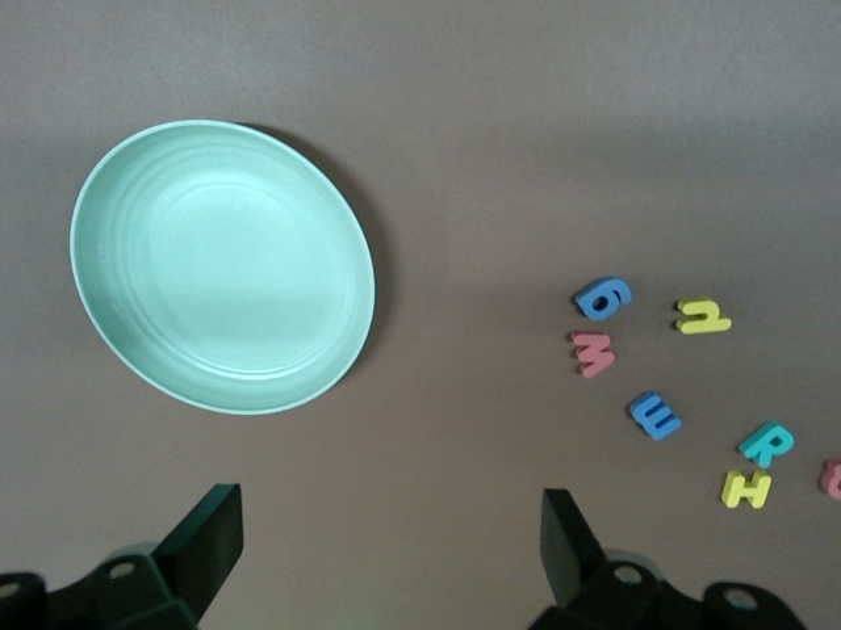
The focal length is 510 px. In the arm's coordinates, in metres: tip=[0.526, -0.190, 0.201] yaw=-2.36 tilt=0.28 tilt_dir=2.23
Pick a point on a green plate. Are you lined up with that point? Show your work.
Green plate: pixel (221, 263)
Going straight down, the gripper lands at: (419, 303)
Error right in the image ≈ -0.134 m
Error up in the image ≈ 0.032 m
Image right, in the arm's axes = (cos(yaw), sin(yaw)) = (cos(-2.36), sin(-2.36)) = (-0.710, -0.704)
Image up, in the arm's axes = (-sin(yaw), cos(yaw)) = (0.704, -0.710)
Move = error right * image right + error up * image up = -0.134 * (-0.710, -0.704) + 0.032 * (0.704, -0.710) = (0.118, 0.072) m
Target = tip + move = (0.526, -0.190) + (0.118, 0.072) = (0.644, -0.118) m
Distance to move = sqrt(0.118^2 + 0.072^2) = 0.138 m
Lined up (within 0.02 m)? 0.138 >= 0.02, so no
